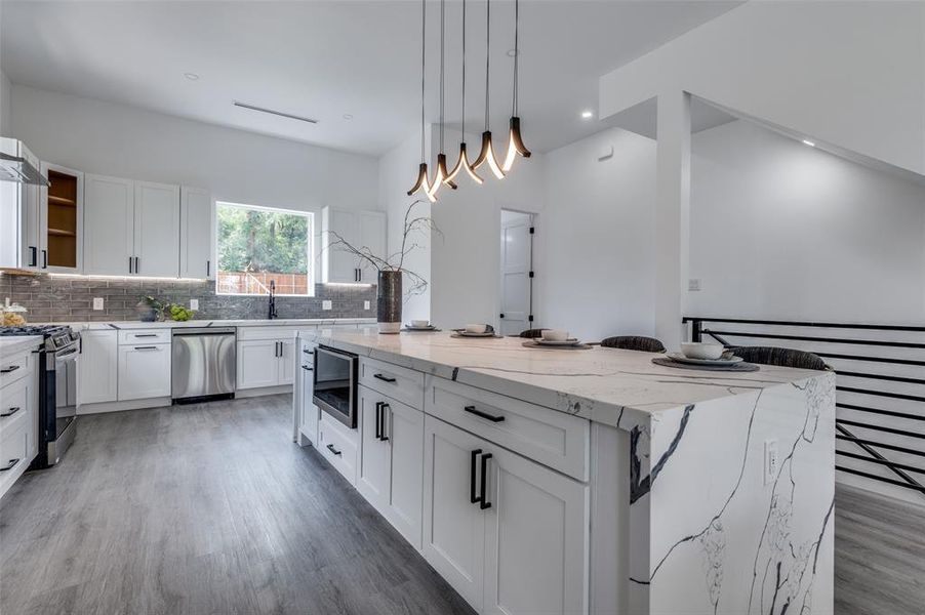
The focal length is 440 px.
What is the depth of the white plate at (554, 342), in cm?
223.0
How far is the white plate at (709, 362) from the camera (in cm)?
153.4
